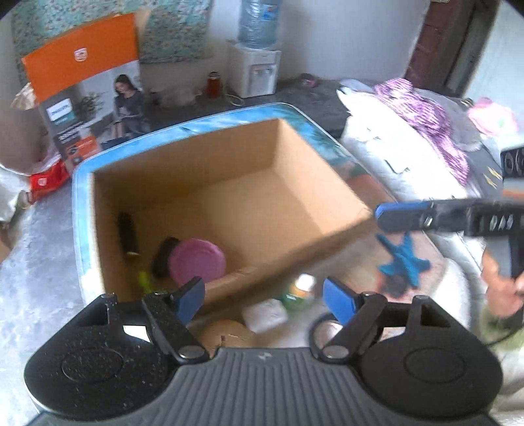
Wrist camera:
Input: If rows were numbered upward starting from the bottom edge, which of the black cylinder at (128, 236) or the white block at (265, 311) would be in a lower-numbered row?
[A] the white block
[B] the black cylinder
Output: [A]
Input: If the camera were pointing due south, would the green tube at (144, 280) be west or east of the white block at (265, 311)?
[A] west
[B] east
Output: [B]
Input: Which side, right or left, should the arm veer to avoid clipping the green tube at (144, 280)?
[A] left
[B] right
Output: [B]
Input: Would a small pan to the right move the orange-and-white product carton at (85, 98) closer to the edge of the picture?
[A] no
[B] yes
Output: [B]
